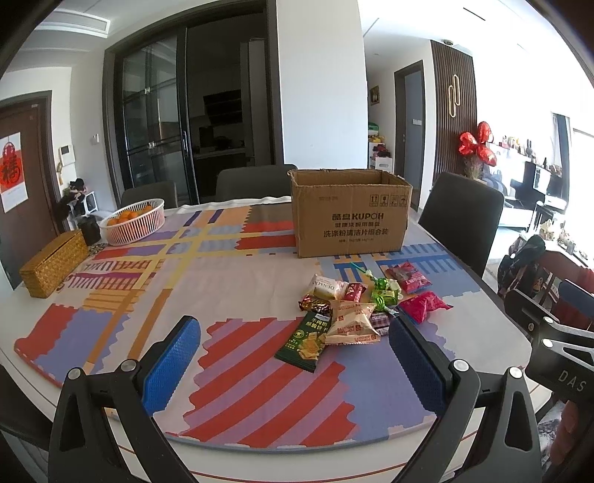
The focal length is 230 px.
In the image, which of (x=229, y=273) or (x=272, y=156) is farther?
(x=272, y=156)

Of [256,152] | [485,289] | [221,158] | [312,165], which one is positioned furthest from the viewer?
[221,158]

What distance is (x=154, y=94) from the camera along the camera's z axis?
4.129 feet

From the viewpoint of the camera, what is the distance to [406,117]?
2.873 metres

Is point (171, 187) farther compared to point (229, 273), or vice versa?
point (171, 187)

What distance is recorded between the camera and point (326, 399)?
20.7cm

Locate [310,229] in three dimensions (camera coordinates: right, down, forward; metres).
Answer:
(0.030, -0.044, 0.425)

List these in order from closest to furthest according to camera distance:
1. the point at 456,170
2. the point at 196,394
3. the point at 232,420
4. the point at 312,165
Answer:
1. the point at 232,420
2. the point at 196,394
3. the point at 312,165
4. the point at 456,170

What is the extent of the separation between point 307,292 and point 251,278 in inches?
4.66

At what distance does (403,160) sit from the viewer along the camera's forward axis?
3.228 m

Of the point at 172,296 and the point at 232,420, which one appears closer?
the point at 232,420

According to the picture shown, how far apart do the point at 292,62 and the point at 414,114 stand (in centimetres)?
258.5

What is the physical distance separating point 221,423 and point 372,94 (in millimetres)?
4965

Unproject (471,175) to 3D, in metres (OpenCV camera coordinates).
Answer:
(2.139, -0.927, 2.025)

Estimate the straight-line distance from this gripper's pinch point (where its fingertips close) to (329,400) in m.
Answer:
0.148

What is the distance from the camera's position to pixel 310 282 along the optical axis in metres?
0.359

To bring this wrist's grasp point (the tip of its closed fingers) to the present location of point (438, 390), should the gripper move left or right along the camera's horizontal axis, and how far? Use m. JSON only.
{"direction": "right", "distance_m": 0.049}

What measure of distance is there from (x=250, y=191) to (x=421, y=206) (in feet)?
8.192

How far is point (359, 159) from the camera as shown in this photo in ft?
4.915

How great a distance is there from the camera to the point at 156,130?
1.427m

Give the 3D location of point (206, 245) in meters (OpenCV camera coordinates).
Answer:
(-0.216, -0.017, 0.533)

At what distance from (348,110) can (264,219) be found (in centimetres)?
118.7

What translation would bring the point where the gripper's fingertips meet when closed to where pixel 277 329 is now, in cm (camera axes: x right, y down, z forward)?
(-2.2, 7.1, 17.1)

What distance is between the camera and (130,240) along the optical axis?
1.899 ft

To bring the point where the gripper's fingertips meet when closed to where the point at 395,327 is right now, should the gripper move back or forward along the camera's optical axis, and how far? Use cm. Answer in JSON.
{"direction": "back", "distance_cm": 3.0}

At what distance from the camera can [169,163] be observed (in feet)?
5.200

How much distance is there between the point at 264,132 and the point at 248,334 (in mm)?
1594
